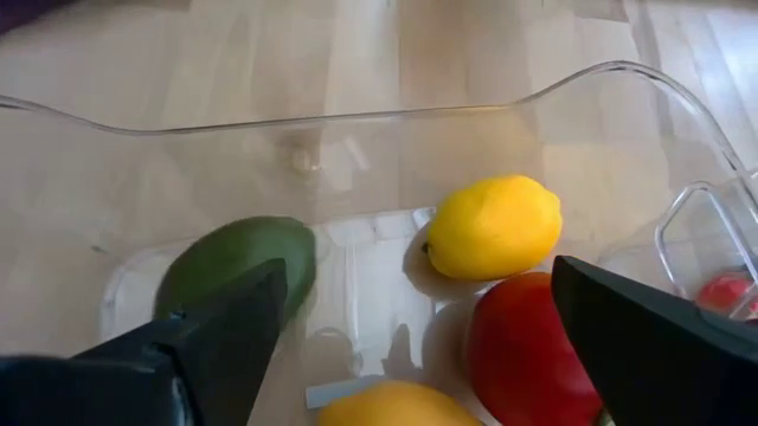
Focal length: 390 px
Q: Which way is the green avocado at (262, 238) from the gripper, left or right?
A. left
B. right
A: A. left
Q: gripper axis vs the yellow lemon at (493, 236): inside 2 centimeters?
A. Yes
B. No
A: B. No
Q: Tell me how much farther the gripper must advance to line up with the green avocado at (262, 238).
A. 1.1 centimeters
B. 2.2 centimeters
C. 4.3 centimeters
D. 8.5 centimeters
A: C. 4.3 centimeters
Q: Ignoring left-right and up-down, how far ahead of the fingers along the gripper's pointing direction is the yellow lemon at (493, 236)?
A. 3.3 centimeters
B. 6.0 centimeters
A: B. 6.0 centimeters
